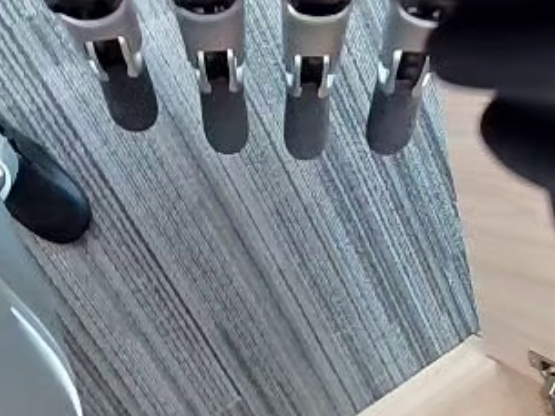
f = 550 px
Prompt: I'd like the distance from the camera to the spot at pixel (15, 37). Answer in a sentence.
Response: Seen from the camera, the spot at pixel (15, 37) lies at a depth of 56 cm.

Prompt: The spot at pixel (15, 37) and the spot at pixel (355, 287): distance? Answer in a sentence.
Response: The spot at pixel (355, 287) lies at a distance from the spot at pixel (15, 37) of about 47 cm.

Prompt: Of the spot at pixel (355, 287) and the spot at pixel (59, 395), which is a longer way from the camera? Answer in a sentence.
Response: Between the spot at pixel (355, 287) and the spot at pixel (59, 395), the more distant from the lens is the spot at pixel (355, 287).

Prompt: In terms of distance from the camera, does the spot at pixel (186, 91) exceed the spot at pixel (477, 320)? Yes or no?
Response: no

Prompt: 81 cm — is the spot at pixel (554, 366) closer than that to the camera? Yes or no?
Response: yes

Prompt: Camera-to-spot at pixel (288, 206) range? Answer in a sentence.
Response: The spot at pixel (288, 206) sits 66 cm from the camera.

